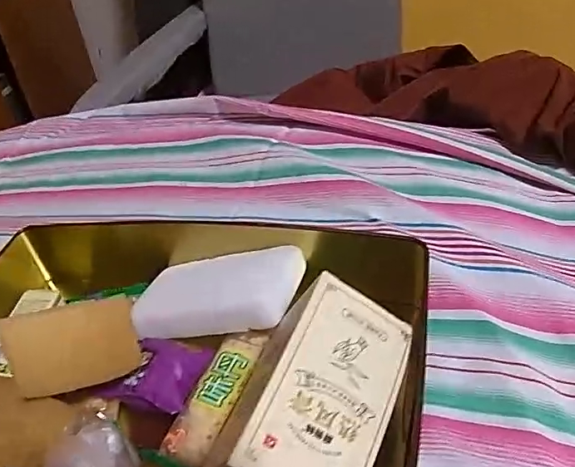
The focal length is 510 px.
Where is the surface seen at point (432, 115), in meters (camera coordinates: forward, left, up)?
(0.475, -0.140, 0.118)

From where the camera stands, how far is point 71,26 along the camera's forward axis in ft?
4.207

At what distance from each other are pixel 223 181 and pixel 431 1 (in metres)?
0.640

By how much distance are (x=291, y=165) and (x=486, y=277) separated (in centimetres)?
17.9

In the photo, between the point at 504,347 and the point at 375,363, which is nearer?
the point at 375,363

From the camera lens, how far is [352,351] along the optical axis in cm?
20.5

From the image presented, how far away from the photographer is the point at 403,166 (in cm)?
40.3

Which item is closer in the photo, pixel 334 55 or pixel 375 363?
pixel 375 363

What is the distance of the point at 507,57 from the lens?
0.435 m

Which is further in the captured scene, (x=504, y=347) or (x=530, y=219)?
(x=530, y=219)

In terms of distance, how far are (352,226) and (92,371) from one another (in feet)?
0.668

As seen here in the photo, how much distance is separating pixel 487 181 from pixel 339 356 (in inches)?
9.78

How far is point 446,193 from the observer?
0.374m

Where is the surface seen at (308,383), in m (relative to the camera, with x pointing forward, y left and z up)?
(0.189, -0.008, -0.057)

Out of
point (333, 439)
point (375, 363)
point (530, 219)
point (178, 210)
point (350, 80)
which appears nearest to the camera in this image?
point (333, 439)

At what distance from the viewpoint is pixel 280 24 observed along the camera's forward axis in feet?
3.053

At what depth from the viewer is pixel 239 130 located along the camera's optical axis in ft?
1.565

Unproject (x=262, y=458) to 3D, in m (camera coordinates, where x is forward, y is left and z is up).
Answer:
(0.165, 0.008, -0.077)

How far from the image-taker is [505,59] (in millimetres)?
436

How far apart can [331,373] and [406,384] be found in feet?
0.124

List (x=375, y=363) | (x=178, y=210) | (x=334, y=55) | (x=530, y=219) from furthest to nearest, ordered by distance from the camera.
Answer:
(x=334, y=55)
(x=178, y=210)
(x=530, y=219)
(x=375, y=363)

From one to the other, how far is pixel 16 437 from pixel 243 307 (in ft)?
0.425

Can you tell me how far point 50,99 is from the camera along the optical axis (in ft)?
3.962
